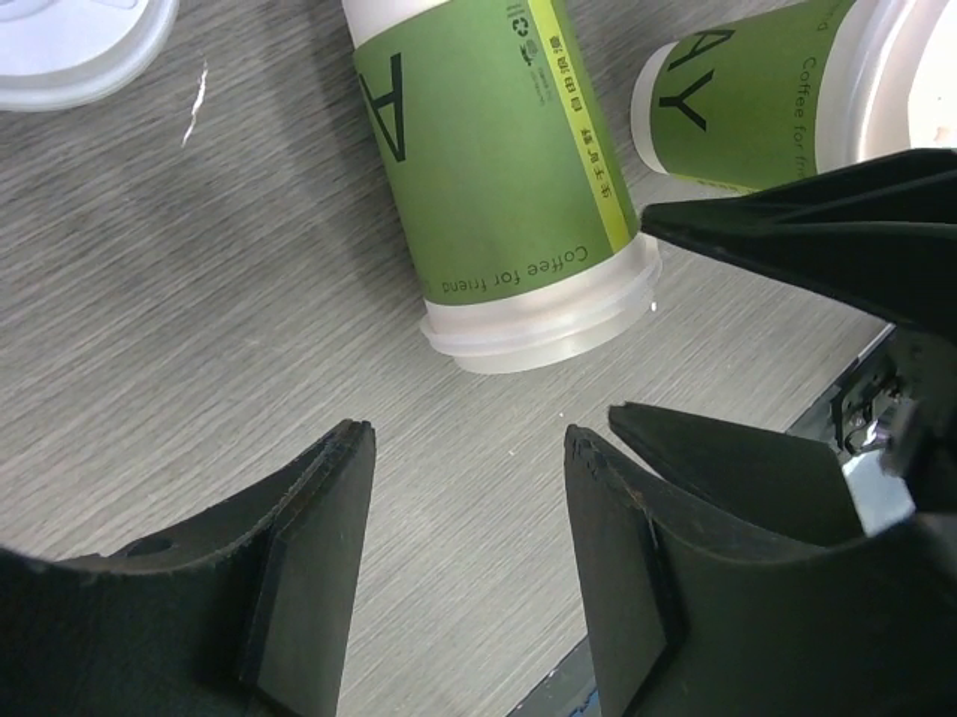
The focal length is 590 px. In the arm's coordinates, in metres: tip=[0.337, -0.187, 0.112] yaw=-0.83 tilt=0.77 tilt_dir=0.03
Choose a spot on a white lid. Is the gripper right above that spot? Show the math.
White lid: pixel (71, 53)
Where the gripper would land: (333, 340)
Error right in the image ≈ -0.070 m
Error up in the image ≈ 0.091 m
Image right, in the arm's axes = (cos(yaw), sin(yaw)) = (cos(-0.83), sin(-0.83)) = (0.675, -0.738)
Image up, in the arm's axes = (-sin(yaw), cos(yaw)) = (0.738, 0.675)
Move = error right × image right + error up × image up = -0.070 × (0.675, -0.738) + 0.091 × (0.738, 0.675) = (0.020, 0.113) m
New position = tip + move = (0.337, -0.187) + (0.020, 0.113) = (0.357, -0.074) m
Distance to move = √(0.020² + 0.113²) = 0.115 m
Lined up (within 0.02 m)? 0.115 ≥ 0.02, so no
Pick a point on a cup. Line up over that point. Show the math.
Cup: pixel (536, 268)
Where the gripper would land: (333, 340)
Error right in the image ≈ 0.037 m
Error up in the image ≈ 0.036 m
Image right, in the arm's axes = (cos(yaw), sin(yaw)) = (cos(-0.83), sin(-0.83)) = (0.675, -0.738)
Image up, in the arm's axes = (-sin(yaw), cos(yaw)) = (0.738, 0.675)
Move = error right × image right + error up × image up = 0.037 × (0.675, -0.738) + 0.036 × (0.738, 0.675) = (0.052, -0.003) m
New position = tip + move = (0.337, -0.187) + (0.052, -0.003) = (0.389, -0.190) m
Distance to move = √(0.052² + (-0.003)²) = 0.052 m
Lined up before the move (within 0.02 m)? 0.052 ≥ 0.02, so no
